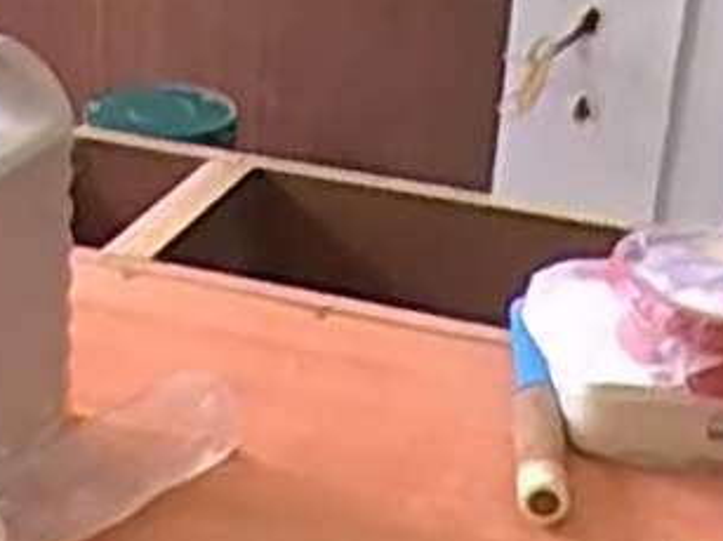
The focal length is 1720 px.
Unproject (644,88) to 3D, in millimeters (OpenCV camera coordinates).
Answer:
(295, -192, 1859)

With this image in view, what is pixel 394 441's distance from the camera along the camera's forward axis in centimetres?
98.9

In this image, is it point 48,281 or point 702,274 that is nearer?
point 48,281

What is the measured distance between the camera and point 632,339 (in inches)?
37.80

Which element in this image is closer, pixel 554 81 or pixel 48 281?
pixel 48 281

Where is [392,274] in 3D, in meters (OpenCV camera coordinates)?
(0.023, 0.003, 1.356)

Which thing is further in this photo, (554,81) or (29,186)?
(554,81)

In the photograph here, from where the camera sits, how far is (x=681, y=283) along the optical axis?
95.1 centimetres

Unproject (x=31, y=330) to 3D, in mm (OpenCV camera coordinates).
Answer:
(-170, 31, 880)

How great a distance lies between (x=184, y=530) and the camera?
893 millimetres

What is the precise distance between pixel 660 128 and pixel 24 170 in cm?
114.8

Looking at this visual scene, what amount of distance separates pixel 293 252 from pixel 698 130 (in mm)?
669

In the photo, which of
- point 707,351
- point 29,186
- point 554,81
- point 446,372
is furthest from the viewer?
point 554,81

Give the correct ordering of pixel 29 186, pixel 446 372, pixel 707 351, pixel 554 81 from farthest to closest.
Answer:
1. pixel 554 81
2. pixel 446 372
3. pixel 707 351
4. pixel 29 186

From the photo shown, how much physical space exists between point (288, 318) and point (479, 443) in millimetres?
198

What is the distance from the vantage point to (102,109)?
5.980ft

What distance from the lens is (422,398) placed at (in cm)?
102.9

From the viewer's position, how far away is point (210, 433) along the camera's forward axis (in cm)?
95.1

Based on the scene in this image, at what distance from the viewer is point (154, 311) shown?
1141 mm

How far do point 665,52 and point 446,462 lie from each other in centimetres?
98.5

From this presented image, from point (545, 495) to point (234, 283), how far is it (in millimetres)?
356

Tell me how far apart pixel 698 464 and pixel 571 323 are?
11.2cm

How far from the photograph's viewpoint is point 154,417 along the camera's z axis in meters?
0.93
